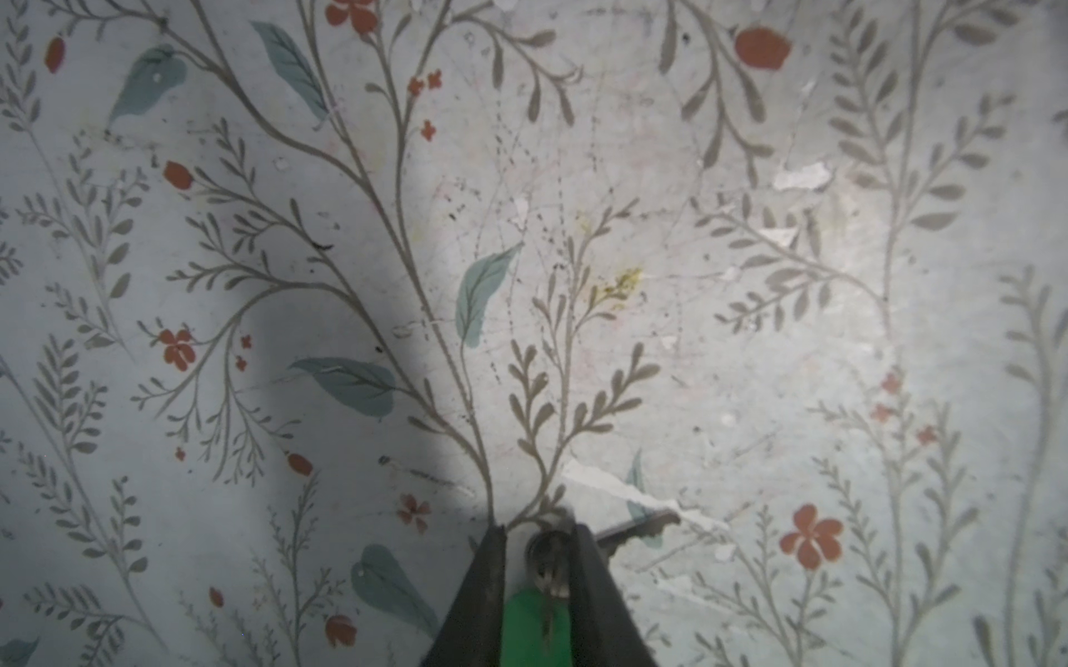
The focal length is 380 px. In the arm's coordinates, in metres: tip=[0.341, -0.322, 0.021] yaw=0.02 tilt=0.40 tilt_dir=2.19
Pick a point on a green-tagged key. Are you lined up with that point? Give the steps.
Green-tagged key: pixel (546, 562)
Spot straight below the gripper: (537, 531)
Offset right in the image ~ 0.003 m
Offset up in the image ~ -0.008 m
Image right, in the arm's axes = (cos(yaw), sin(yaw)) = (cos(0.02), sin(0.02)) = (1.000, 0.020)
Image up, in the arm's axes = (-sin(yaw), cos(yaw)) = (-0.020, 1.000)
Move = offset right * image right + offset up * image up = 0.003 * (1.000, 0.020) + (-0.008) * (-0.020, 1.000) = (0.003, -0.008) m
Target = tip + move = (0.341, -0.322) + (0.003, -0.008) = (0.344, -0.330) m
Distance to move = sqrt(0.003**2 + (-0.008)**2) = 0.009 m
Lined up (within 0.02 m)? 0.009 < 0.02, so yes
